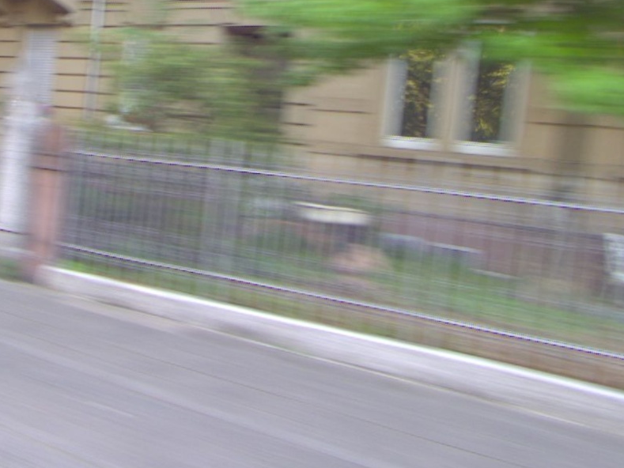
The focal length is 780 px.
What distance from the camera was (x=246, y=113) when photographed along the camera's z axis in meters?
7.00

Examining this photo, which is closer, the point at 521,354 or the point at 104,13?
the point at 521,354

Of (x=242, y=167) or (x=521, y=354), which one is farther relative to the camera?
(x=242, y=167)

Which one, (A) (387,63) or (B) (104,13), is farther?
(B) (104,13)

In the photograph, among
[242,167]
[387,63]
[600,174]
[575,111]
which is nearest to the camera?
[575,111]

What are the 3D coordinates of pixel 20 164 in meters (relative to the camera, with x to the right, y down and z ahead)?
(-2.68, -0.61, 6.84)

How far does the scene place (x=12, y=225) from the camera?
22.6 ft

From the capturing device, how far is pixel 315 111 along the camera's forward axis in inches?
474

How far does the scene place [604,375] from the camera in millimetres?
5234

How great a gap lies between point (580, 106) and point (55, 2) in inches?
437

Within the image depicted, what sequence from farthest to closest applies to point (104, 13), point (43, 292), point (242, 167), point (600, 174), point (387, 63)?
point (104, 13)
point (600, 174)
point (387, 63)
point (43, 292)
point (242, 167)

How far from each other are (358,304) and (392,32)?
1.95 meters

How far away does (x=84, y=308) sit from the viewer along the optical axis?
6125 millimetres

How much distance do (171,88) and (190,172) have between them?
0.89m

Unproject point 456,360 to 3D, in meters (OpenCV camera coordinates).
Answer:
(0.89, 0.77, 5.26)

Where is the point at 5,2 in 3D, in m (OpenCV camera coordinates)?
(-6.02, -4.40, 14.49)

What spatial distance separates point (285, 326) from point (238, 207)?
1.34 meters

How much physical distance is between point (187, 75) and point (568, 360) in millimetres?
3833

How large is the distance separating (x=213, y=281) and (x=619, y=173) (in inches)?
252

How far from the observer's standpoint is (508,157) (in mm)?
11136

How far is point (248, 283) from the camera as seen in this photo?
6.86 m

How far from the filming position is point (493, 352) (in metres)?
5.70

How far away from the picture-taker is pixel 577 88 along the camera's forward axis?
5.07m
